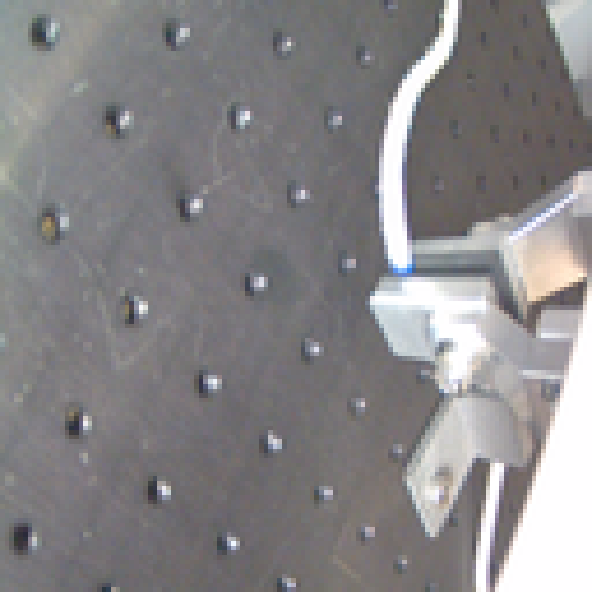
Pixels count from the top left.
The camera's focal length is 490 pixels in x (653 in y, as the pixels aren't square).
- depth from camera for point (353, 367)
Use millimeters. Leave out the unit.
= 156
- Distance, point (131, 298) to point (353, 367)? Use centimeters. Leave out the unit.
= 7
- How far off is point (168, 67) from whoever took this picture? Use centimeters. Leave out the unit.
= 12
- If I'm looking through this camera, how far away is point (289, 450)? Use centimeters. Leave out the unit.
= 14
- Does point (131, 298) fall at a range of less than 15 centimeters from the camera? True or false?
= True.
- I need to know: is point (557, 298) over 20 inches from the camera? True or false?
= False.
